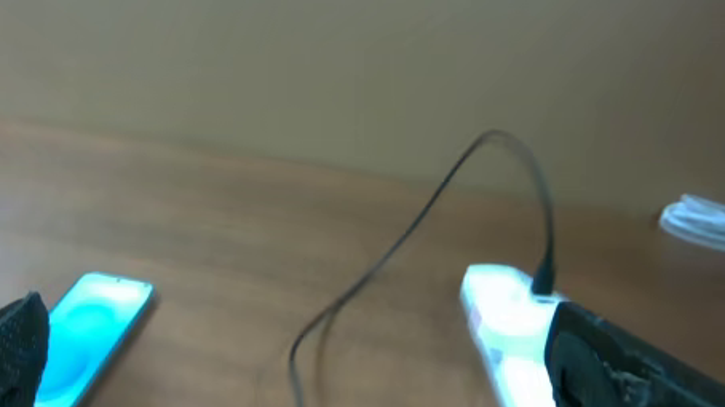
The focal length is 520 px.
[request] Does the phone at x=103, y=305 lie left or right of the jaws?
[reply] Left.
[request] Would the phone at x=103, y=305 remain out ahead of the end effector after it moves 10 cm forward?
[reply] Yes.
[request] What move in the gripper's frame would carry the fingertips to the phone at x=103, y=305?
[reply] Left: 15.9 cm, down: 22.6 cm, forward: 24.9 cm.
